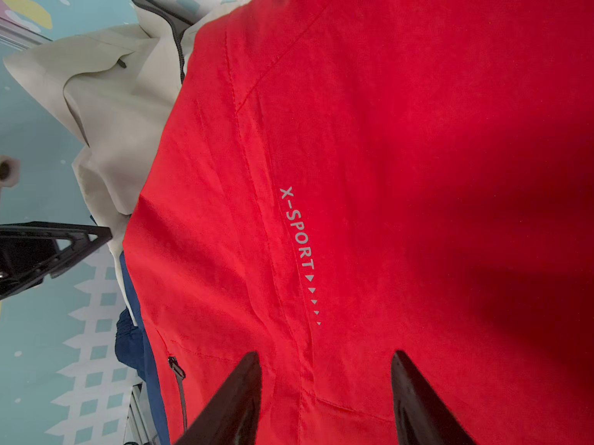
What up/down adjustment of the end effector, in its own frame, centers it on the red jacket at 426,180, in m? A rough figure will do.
The gripper should go 0.05 m up.
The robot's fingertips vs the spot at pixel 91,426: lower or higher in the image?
The robot's fingertips are higher in the image.
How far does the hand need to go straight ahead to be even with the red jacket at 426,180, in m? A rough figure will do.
Roughly 0.06 m.
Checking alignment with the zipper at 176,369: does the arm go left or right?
That's left.
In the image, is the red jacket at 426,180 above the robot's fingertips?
Yes.
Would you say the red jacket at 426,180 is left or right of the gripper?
The answer is right.
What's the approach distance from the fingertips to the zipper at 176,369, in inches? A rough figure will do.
About 4 in.
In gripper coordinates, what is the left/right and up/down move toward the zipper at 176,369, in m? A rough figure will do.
Shift 0.14 m left and 0.13 m down.
